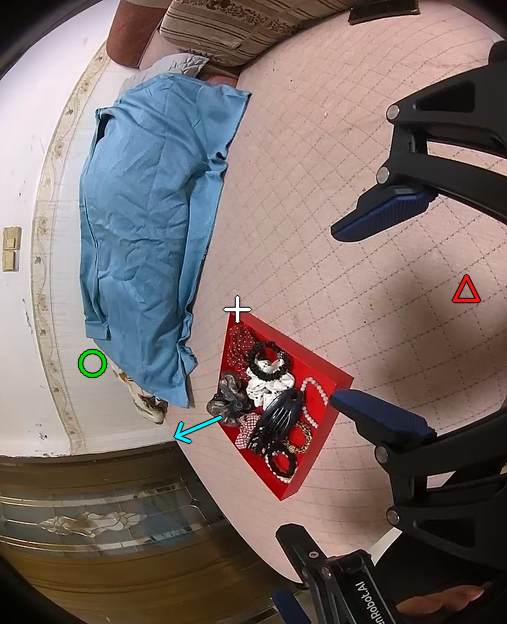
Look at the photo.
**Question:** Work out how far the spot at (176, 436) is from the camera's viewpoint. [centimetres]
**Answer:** 78.2

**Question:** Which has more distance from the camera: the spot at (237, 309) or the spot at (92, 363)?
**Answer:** spot at (92, 363)

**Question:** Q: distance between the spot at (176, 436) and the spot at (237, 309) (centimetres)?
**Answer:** 64.7

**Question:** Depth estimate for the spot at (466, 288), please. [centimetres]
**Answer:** 15.8

